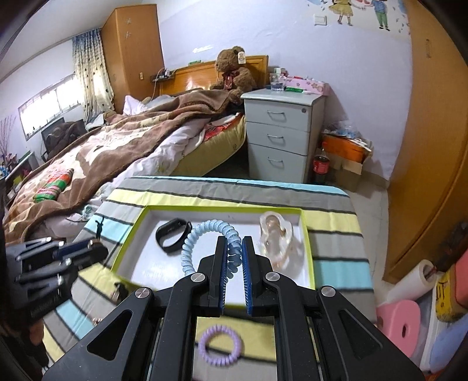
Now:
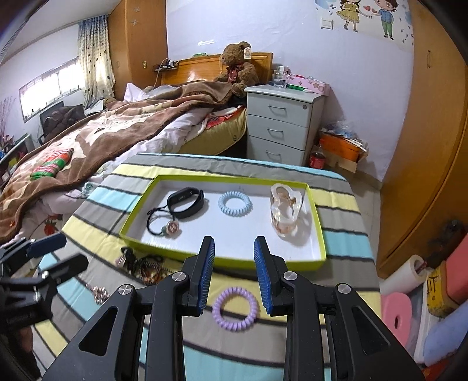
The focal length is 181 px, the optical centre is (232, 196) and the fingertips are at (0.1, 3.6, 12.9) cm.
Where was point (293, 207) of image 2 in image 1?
[283, 240]
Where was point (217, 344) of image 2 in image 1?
[202, 375]
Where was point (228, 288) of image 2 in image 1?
[213, 325]
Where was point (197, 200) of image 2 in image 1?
[184, 232]
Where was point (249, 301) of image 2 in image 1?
[233, 339]
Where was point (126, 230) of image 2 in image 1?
[118, 264]
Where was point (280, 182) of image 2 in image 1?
[271, 209]
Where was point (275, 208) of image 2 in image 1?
[262, 244]
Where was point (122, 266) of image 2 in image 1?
[116, 300]
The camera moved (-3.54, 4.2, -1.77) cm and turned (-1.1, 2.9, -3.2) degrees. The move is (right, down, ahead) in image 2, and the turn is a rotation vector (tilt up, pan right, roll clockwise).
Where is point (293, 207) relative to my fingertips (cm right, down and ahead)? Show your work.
Match in image 1: (283, 240)
Lens distortion: too large to triangulate
Depth ≈ 24.9 cm
Right of the camera ≈ 8.7 cm
Down from the camera ≈ 1.5 cm
From the fingertips = (right, down, depth) − fingertips = (8.7, 1.5, 24.9) − (0.1, 3.6, 12.9) = (8.6, -2.1, 12.0) cm
If I closed now, would that point be between the fingertips? no
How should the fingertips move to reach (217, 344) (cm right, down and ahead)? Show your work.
Match in image 1: (202, 375)
Lens distortion: too large to triangulate
Depth ≈ 14.5 cm
Right of the camera ≈ -1.7 cm
Down from the camera ≈ 15.8 cm
From the fingertips = (right, down, depth) − fingertips = (-1.7, 15.8, 14.5) − (0.1, 3.6, 12.9) = (-1.8, 12.2, 1.6) cm
If I closed now, would that point be between the fingertips? no
